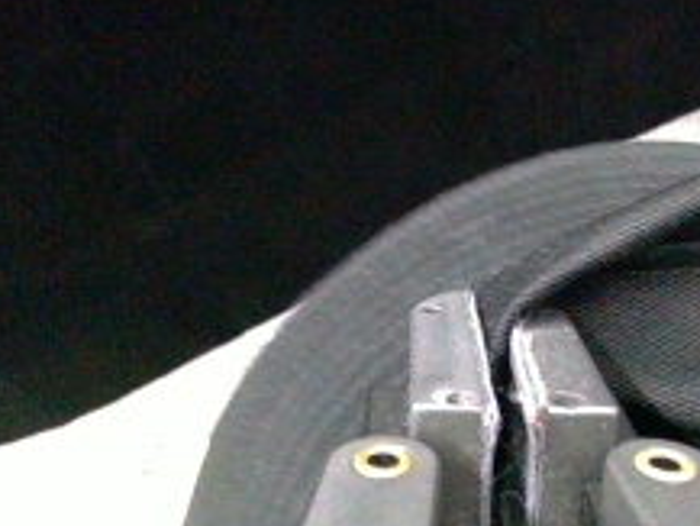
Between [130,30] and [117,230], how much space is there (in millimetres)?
296

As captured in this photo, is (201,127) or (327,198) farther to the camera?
(327,198)

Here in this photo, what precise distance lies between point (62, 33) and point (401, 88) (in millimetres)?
460

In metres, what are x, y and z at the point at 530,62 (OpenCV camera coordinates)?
(0.289, -0.318, 1.109)

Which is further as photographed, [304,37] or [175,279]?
[175,279]

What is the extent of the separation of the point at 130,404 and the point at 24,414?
0.554ft

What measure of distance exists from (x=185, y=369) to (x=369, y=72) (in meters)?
0.611

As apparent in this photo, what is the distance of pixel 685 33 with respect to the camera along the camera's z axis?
3.808 feet

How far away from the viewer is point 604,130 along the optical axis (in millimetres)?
1232

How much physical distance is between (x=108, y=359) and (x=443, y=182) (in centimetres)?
63.6

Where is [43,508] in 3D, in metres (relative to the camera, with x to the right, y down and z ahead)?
(-0.558, 0.450, 1.312)

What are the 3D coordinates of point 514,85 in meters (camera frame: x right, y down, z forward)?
(0.267, -0.286, 1.125)

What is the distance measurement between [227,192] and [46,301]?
0.320m

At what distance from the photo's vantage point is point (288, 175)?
3.600 ft

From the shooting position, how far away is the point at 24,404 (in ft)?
3.967

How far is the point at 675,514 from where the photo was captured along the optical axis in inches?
2.28

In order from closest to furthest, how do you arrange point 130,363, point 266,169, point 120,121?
point 120,121
point 266,169
point 130,363

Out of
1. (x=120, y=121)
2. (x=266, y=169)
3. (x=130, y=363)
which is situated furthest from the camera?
(x=130, y=363)

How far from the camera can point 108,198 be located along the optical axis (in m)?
1.029

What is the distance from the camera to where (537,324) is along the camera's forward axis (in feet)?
0.304

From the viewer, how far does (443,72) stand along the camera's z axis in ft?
3.517

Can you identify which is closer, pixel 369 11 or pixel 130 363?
pixel 369 11

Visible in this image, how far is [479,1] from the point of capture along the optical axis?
3.358 ft
